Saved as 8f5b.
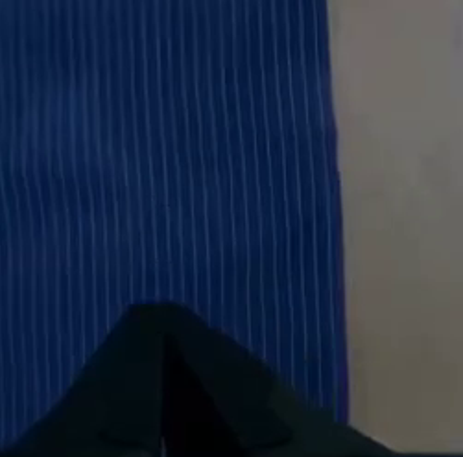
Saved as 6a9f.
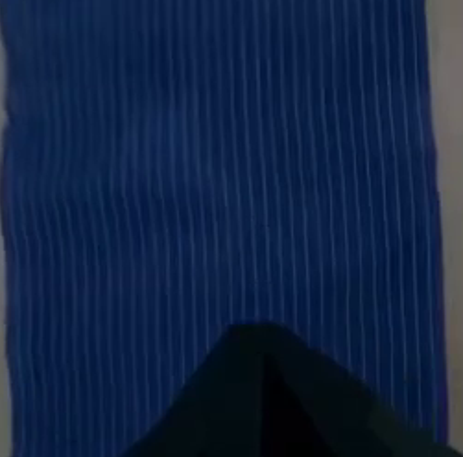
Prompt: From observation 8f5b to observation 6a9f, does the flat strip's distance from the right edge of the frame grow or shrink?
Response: Shrink.

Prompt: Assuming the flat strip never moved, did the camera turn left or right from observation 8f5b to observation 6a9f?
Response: Left.

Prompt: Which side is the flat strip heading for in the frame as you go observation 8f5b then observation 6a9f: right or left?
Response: Right.

